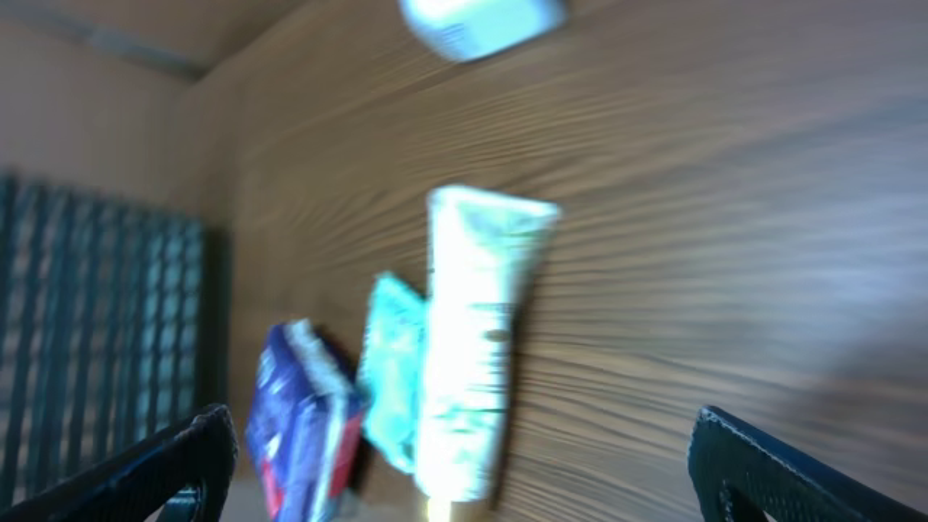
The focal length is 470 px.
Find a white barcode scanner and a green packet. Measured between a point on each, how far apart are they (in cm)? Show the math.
White barcode scanner: at (466, 28), depth: about 33.0 cm
Green packet: at (395, 332), depth: about 34.9 cm
Difference across the image: about 22.4 cm
Depth difference = 34.9 - 33.0 = 1.9 cm
Total distance = sqrt(difference across the image^2 + depth difference^2) = sqrt(22.4^2 + 1.9^2) = 22.5 cm
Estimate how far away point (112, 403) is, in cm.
49.8
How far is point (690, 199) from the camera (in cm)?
25.0
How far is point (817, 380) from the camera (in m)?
0.206
